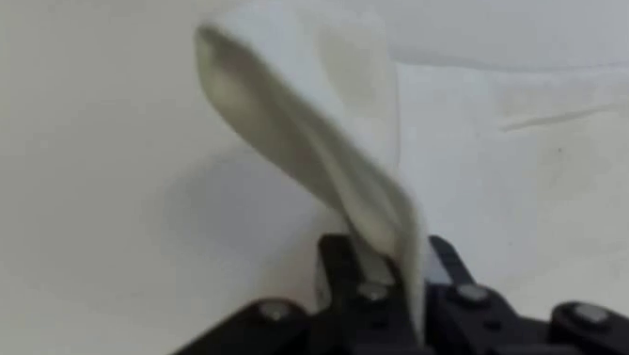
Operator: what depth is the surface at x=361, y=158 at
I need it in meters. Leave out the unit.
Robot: 0.150
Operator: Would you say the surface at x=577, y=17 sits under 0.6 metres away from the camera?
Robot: yes
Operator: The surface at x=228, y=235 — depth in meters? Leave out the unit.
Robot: 0.248
